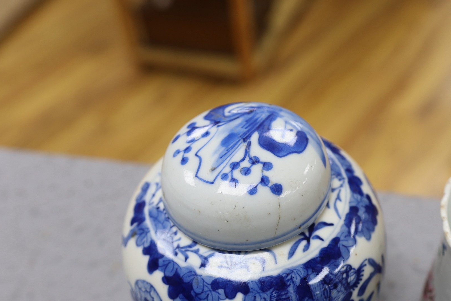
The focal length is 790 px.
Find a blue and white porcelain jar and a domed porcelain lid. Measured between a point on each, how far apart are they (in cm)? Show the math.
Blue and white porcelain jar: at (253, 250), depth ≈ 42.6 cm
Domed porcelain lid: at (245, 176), depth ≈ 41.3 cm
Offset across the image ≈ 3.9 cm
Depth offset = 42.6 - 41.3 = 1.3 cm
Straight-line distance = √(offset across the image² + depth offset²) = √(3.9² + 1.3²) = 4.1 cm
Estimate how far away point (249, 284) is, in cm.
42.0
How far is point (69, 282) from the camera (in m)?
0.61
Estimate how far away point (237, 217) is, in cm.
41.1
